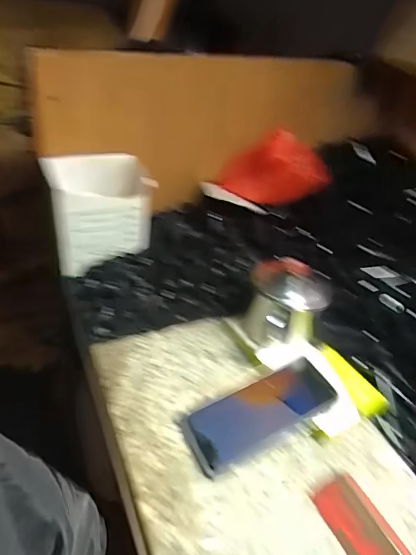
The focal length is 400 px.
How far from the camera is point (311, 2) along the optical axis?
0.67 m

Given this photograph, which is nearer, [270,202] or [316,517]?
[316,517]

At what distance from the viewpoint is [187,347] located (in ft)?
1.63

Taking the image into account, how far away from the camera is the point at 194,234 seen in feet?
2.04

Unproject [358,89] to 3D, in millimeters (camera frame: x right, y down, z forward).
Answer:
(256, -320, 683)

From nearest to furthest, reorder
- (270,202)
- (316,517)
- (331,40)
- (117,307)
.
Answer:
(316,517) < (117,307) < (270,202) < (331,40)

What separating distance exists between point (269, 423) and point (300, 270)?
165 mm

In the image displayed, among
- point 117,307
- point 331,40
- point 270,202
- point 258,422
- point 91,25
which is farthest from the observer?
point 91,25

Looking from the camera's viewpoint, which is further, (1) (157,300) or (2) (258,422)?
(1) (157,300)

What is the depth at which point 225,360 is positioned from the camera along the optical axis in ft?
1.58

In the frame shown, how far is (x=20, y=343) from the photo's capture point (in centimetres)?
116.4

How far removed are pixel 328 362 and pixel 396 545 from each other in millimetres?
184

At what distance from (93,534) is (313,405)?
0.760 feet

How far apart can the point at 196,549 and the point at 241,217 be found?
43.8cm

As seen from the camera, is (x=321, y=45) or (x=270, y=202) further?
(x=321, y=45)

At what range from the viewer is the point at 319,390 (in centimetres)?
41.4

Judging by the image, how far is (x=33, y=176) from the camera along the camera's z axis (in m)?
0.87

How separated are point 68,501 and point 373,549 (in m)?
0.24

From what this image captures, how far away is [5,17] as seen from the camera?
111.5 centimetres

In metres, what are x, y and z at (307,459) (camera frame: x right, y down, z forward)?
(0.099, 0.179, 0.396)

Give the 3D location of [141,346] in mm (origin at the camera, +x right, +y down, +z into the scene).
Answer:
(-81, 84, 488)

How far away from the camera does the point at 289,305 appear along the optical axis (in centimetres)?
43.1

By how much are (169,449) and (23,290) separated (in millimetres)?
850
